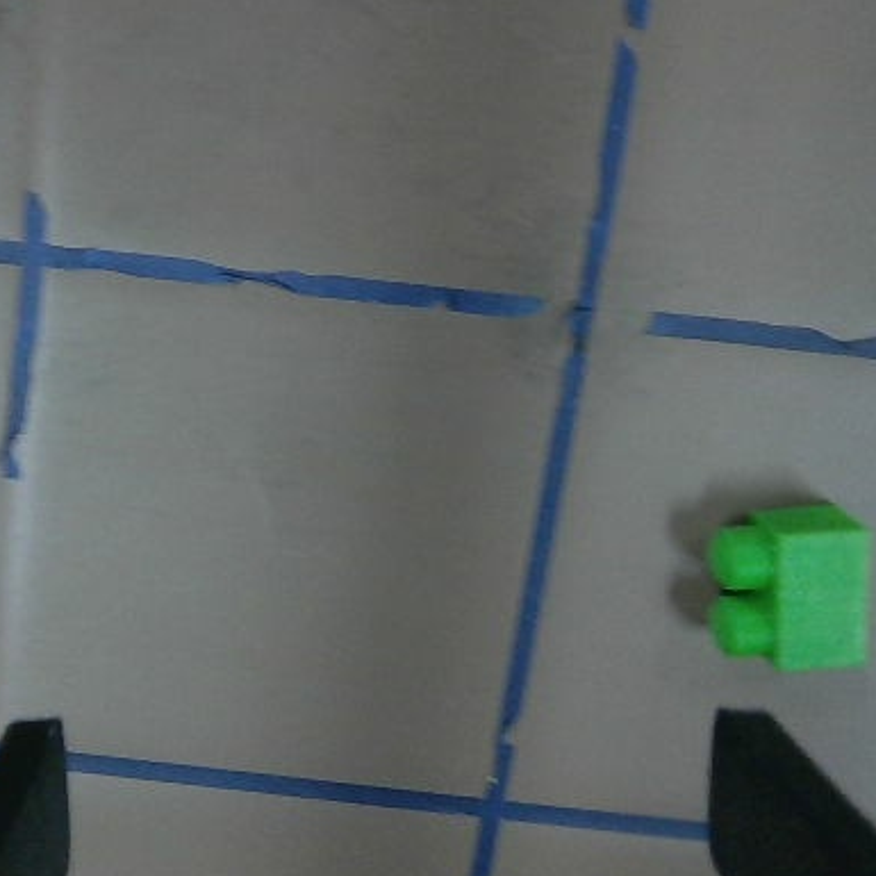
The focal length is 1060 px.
* **jaw tips to the block at pixel 792,572 forward along the tool axis:** 0.276 m
* **the block at pixel 792,572 lateral side relative to the gripper:** right
